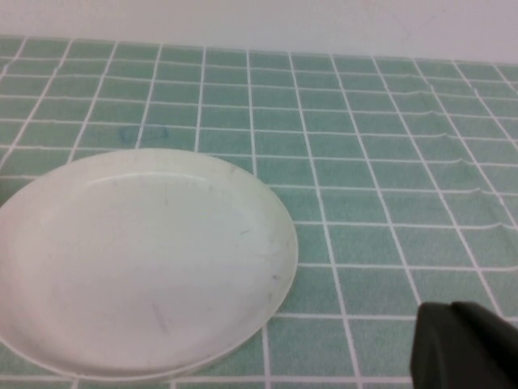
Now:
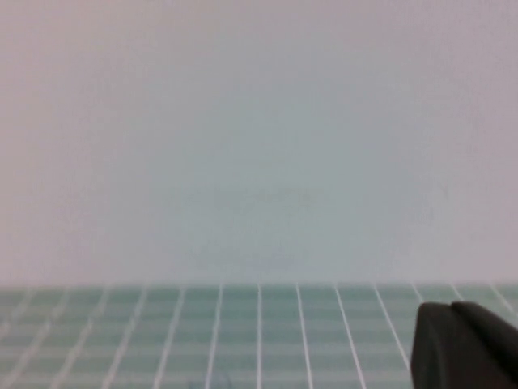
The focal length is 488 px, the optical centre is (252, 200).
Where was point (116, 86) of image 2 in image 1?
out of view
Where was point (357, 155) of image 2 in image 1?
out of view
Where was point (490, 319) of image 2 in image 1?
on the gripper
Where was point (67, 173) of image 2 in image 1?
out of view
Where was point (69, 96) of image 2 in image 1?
out of view
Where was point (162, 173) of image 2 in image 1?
out of view
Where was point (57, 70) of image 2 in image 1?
out of view
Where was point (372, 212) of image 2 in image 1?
out of view
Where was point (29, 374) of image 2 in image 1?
out of view
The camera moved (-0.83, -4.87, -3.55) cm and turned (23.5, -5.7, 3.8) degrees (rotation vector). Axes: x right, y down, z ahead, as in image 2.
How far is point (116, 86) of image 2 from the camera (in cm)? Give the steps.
Same point in image 1: out of view, so can't triangulate
Depth by eye ≈ 50.9 cm
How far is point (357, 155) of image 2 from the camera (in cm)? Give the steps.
Same point in image 1: out of view, so can't triangulate
Depth by eye ≈ 53.3 cm
